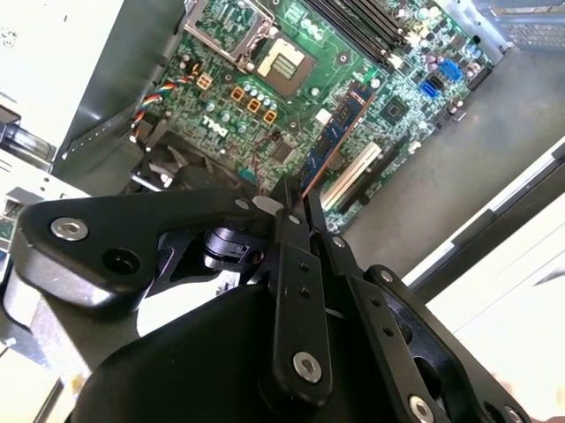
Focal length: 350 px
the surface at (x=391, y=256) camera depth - 31 centimeters.
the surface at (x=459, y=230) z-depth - 23 centimeters.
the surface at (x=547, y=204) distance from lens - 22 centimeters.
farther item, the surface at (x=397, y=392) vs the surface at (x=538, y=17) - The surface at (x=538, y=17).
